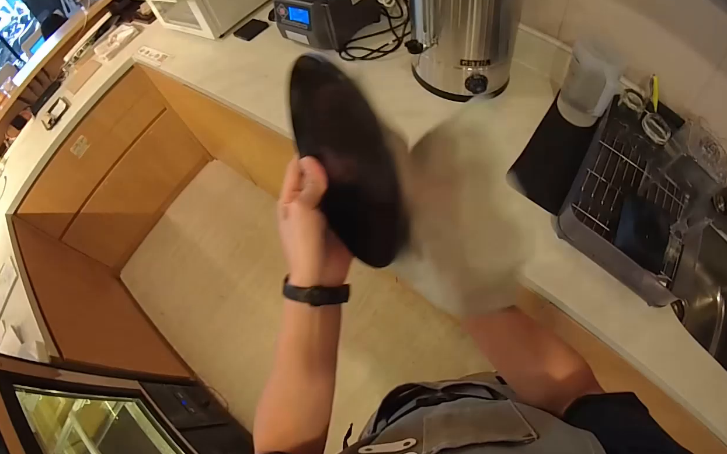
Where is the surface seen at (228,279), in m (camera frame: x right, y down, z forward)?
(-0.658, 0.249, 1.655)

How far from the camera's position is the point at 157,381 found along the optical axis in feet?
3.724

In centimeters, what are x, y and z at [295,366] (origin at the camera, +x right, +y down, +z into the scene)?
(-7.0, 14.4, 34.9)

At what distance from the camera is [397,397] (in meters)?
0.509

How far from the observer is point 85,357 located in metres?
1.089

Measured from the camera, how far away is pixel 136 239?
179.9 cm

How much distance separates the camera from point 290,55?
968 millimetres

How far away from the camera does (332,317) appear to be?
0.367m

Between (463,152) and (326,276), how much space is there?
0.176 m

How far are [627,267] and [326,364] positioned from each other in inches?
23.25

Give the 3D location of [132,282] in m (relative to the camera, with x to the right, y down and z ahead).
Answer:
(-1.332, 0.299, 1.748)

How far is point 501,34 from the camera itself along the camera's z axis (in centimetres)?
68.5

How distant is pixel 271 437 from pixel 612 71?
89.1 centimetres

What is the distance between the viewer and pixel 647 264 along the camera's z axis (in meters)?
0.556

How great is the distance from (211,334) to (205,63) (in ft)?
3.998

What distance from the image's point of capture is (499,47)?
725 mm
